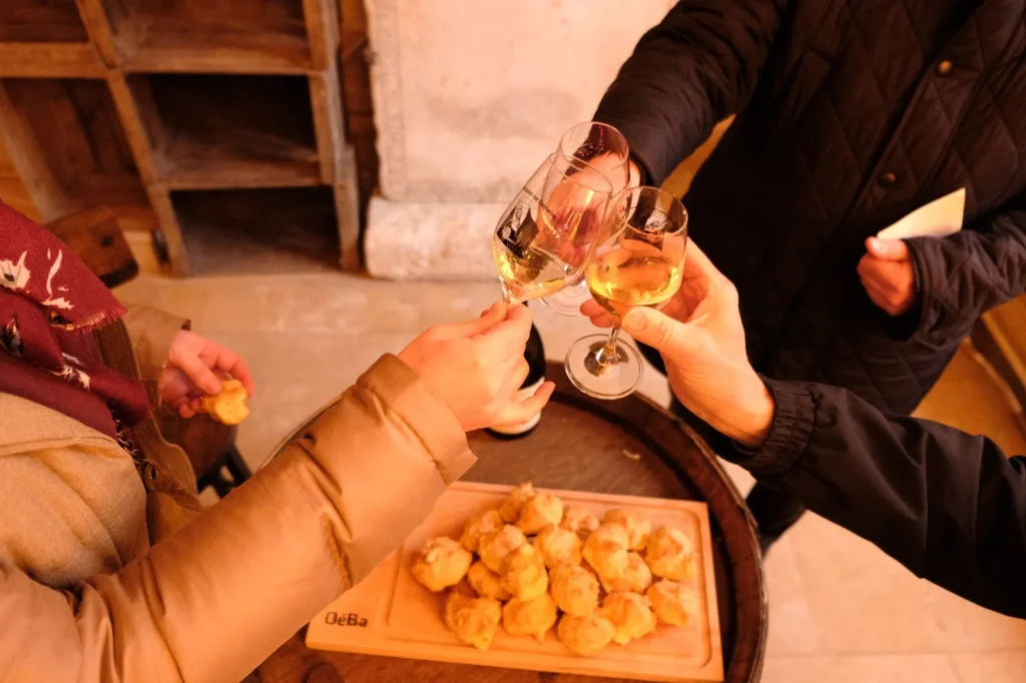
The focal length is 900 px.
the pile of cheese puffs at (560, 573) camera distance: 34.1 inches
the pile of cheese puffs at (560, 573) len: 10.7 inches
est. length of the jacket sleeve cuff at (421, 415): 4.2 inches
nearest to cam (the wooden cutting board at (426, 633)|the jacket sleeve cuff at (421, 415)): The jacket sleeve cuff
